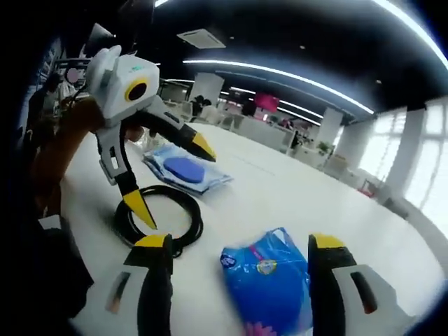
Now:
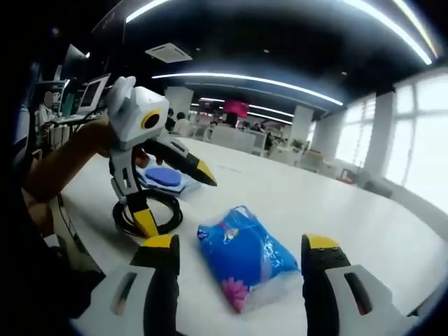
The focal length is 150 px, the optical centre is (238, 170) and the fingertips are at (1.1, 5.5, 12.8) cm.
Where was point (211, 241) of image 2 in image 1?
[239, 272]
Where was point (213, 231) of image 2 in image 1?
[240, 256]
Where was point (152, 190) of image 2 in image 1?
[169, 185]
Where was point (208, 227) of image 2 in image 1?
[234, 249]
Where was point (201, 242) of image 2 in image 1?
[227, 271]
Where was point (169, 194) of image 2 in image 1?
[188, 194]
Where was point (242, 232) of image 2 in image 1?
[280, 267]
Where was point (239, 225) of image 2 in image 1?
[276, 255]
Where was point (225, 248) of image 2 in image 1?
[256, 282]
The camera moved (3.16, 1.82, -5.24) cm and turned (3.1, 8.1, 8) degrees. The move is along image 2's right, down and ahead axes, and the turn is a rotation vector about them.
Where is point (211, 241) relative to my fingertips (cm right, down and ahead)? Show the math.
Match in image 1: (239, 272)
Lens distortion: too large to triangulate
Depth ≈ 16.8 cm
Right of the camera ≈ -3.3 cm
Down from the camera ≈ 8.9 cm
Offset = (right, down, depth) - fingertips = (-3.3, 8.9, 16.8) - (1.1, 5.5, 12.8) = (-4.4, 3.4, 4.0) cm
Between the fingers? no
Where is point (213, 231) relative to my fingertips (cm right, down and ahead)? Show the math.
Match in image 1: (240, 256)
Lens distortion: too large to triangulate
Depth ≈ 18.6 cm
Right of the camera ≈ -3.4 cm
Down from the camera ≈ 8.1 cm
Offset = (right, down, depth) - fingertips = (-3.4, 8.1, 18.6) - (1.1, 5.5, 12.8) = (-4.5, 2.6, 5.8) cm
Between the fingers? no
